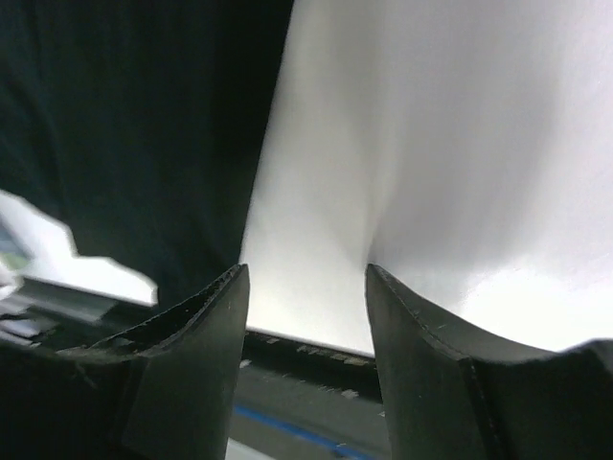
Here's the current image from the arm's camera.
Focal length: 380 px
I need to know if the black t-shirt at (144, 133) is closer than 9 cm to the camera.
Nope.
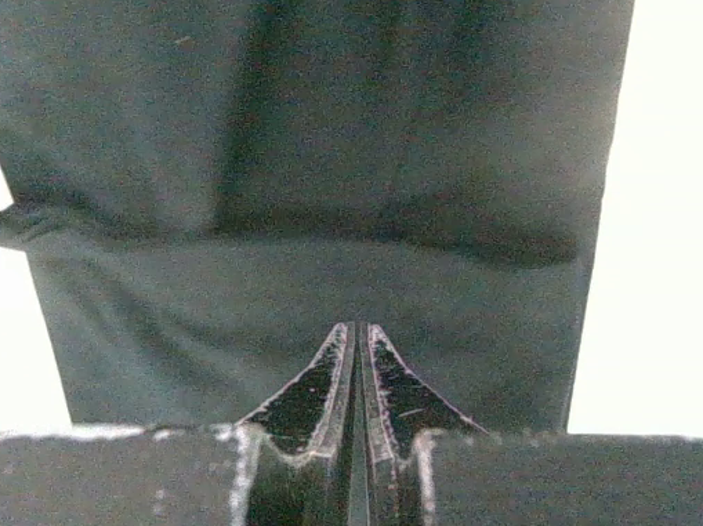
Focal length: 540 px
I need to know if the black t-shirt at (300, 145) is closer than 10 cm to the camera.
Nope.
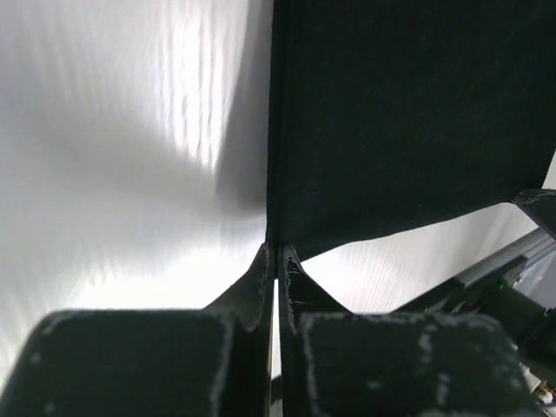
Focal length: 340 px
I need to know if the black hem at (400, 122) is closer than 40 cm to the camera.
Yep.
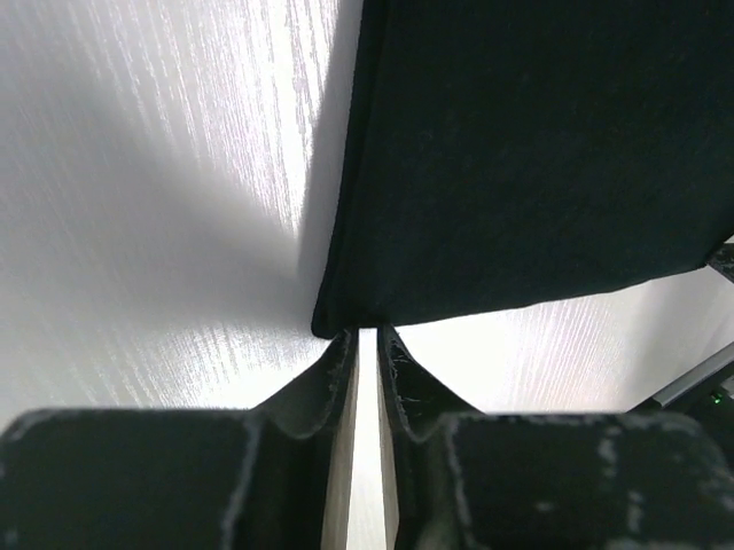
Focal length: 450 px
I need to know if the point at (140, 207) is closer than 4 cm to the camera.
Nope.
